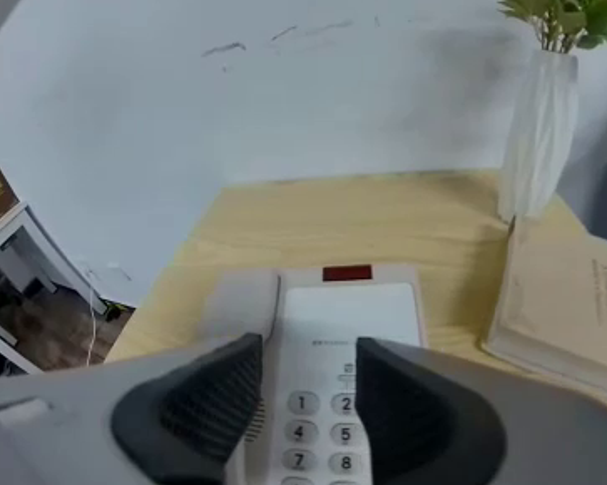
Input: Can you see a wooden table? (Y/N)
Output: Y.
Input: Give a pixel on the handset, and its distance along the optical axis in mm.
Output: x=236, y=320, 201 mm
